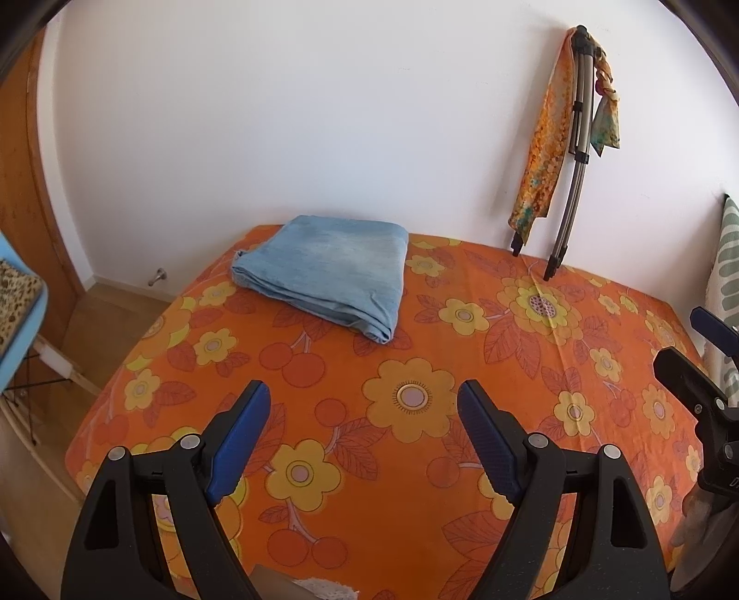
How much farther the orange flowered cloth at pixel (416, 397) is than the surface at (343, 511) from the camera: 0.092 m.
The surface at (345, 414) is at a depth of 0.270 m.
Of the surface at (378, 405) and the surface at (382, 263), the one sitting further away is the surface at (382, 263).
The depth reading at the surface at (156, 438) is 0.227 m.
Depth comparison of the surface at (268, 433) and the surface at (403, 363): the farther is the surface at (403, 363).
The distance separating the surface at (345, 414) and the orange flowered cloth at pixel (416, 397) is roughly 0.076 m.
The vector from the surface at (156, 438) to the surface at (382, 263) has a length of 0.387 m.
